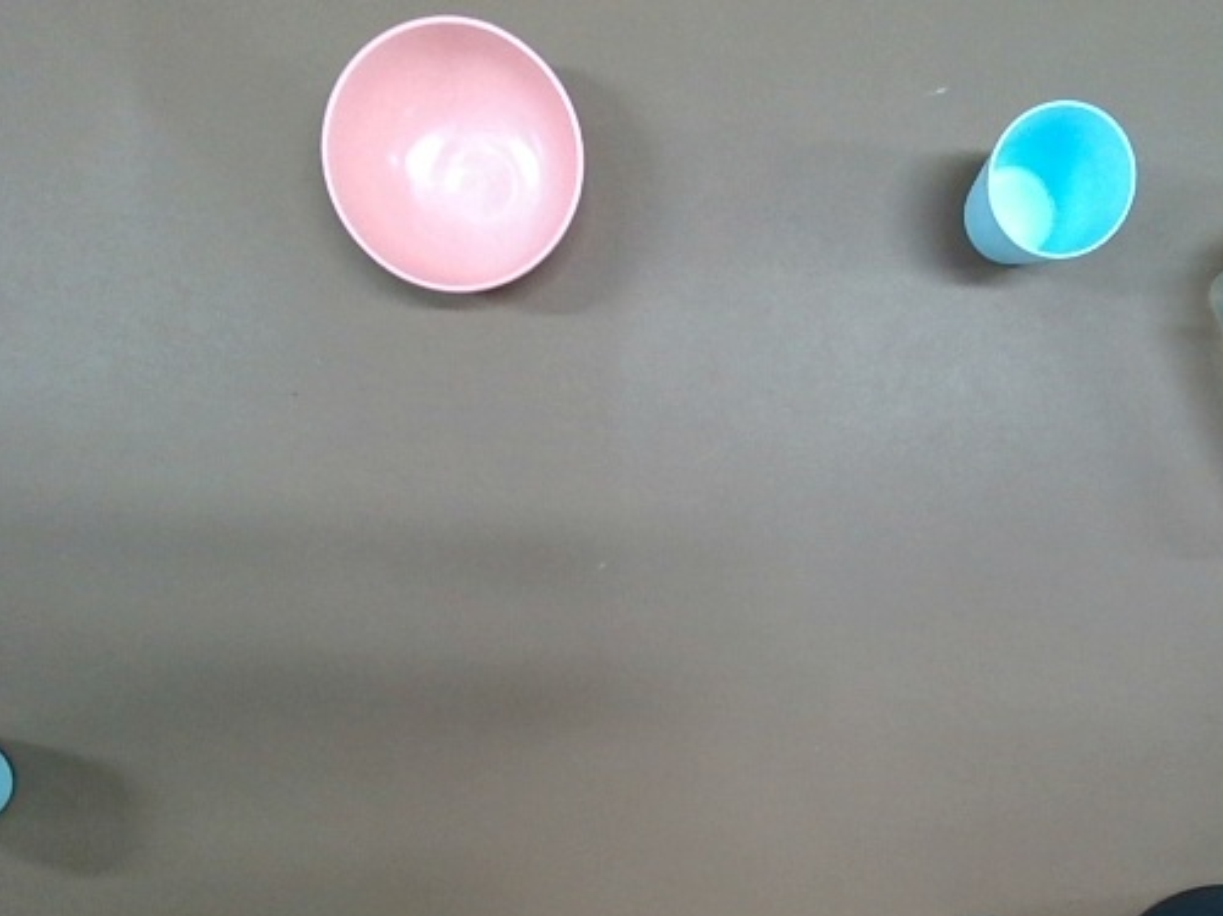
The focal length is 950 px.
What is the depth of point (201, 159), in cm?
52.9
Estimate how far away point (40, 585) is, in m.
0.566
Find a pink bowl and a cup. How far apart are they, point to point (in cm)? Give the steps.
Pink bowl: at (452, 152), depth: about 52.0 cm
Cup: at (1055, 189), depth: about 54.1 cm
Difference in the image plane: about 34.1 cm
Depth difference = 54.1 - 52.0 = 2.1 cm
Total distance = sqrt(difference in the image plane^2 + depth difference^2) = sqrt(34.1^2 + 2.1^2) = 34.2 cm
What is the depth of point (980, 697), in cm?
60.1
